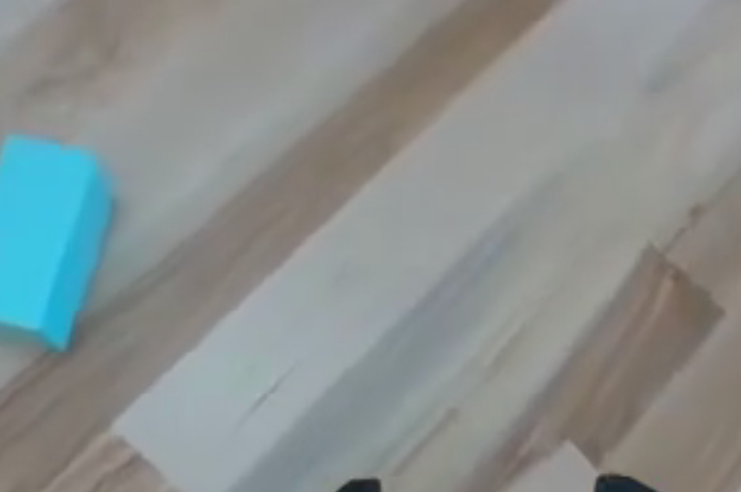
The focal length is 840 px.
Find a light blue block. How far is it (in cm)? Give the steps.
Position in the image: (29, 260)
Opposite edges: (3, 337), (67, 148)
Span in the image = sqrt((67 - 3)^2 + (337 - 148)^2) = 200 px
Physical span ≈ 6.3 cm
Distance from the camera = focal length * physical span / span in the image = 840 * 6.3 / 200 = 26.5 cm
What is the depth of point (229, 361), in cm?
29.2
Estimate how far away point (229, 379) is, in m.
0.291
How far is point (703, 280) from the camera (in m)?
0.321
